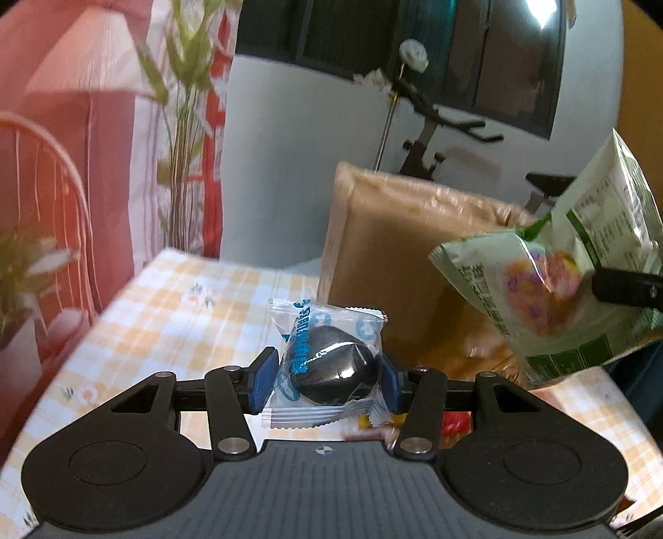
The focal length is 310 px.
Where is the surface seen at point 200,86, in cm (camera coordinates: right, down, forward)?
(-26.6, -41.8, 53.3)

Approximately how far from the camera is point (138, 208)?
18.45 inches

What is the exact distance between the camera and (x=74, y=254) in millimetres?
321

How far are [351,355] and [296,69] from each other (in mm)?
1301

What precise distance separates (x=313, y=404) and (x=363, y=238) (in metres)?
0.147

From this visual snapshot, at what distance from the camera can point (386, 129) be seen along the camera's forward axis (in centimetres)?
159.0

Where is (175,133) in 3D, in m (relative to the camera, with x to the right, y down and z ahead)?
(-0.293, -0.293, 0.513)

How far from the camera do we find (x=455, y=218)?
229 mm

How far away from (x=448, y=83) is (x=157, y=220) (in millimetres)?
1725

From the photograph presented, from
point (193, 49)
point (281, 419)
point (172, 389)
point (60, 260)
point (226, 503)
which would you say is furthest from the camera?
point (193, 49)

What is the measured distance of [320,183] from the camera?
1452mm

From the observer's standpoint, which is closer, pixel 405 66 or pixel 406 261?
pixel 406 261

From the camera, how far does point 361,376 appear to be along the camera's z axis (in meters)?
0.130

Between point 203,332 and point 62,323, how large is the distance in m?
0.212

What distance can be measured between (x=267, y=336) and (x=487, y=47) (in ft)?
5.992

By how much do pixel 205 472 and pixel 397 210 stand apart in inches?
8.44

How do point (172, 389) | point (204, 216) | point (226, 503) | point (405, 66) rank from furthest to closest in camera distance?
1. point (405, 66)
2. point (204, 216)
3. point (172, 389)
4. point (226, 503)

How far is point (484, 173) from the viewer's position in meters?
1.318

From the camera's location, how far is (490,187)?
131.3 centimetres

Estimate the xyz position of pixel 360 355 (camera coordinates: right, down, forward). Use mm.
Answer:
(16, 33, 135)

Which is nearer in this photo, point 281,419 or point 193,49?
point 281,419

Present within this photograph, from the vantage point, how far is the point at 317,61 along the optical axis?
1.206m
